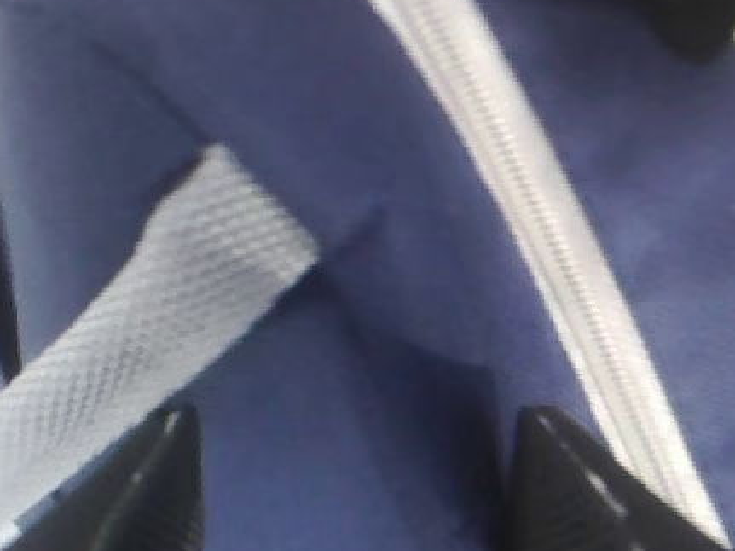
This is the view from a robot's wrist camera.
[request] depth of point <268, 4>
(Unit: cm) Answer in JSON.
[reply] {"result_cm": 11.5}
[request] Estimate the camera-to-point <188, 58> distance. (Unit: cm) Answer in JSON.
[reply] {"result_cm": 11.1}
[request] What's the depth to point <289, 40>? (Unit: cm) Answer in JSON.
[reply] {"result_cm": 11.4}
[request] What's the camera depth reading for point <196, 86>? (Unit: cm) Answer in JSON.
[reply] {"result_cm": 11.1}
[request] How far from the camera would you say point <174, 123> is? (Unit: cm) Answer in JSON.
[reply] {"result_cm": 11.2}
